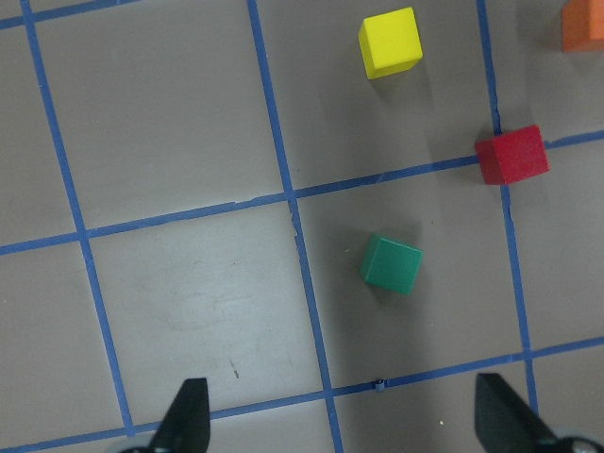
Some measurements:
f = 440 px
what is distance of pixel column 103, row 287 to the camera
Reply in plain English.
About 495 millimeters from the camera.
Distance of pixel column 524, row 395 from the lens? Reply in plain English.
It's about 520 millimeters away.
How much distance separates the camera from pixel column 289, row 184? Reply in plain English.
487 millimeters, roughly.
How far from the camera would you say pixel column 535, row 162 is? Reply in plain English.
It's about 442 millimeters away.
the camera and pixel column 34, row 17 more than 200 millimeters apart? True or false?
True.
